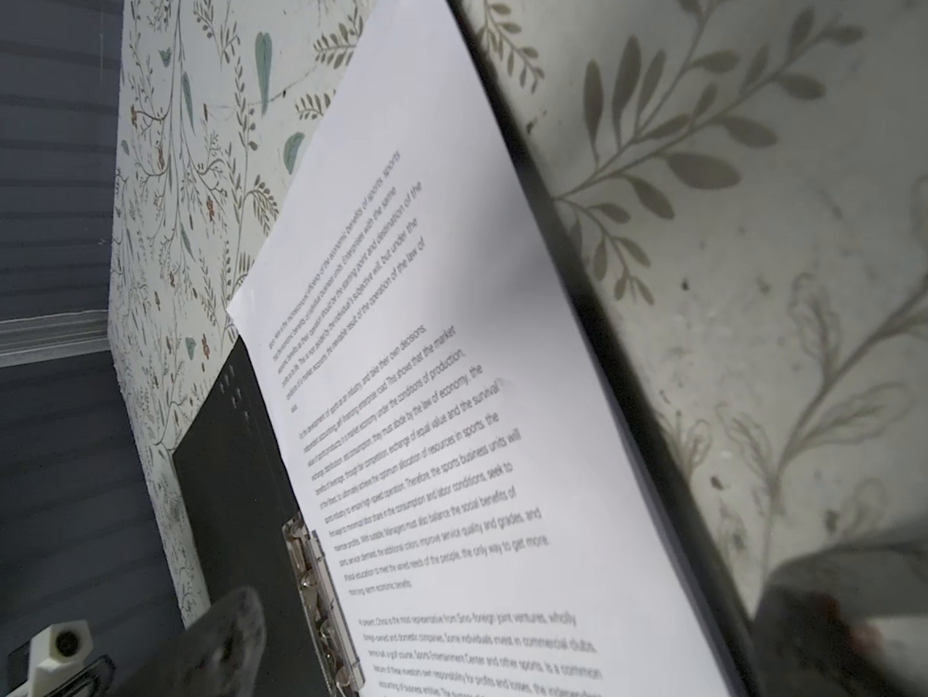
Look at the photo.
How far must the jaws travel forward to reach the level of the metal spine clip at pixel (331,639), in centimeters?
10.1 cm

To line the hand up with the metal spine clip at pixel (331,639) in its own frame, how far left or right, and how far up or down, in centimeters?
left by 9.1 cm, down by 15.8 cm

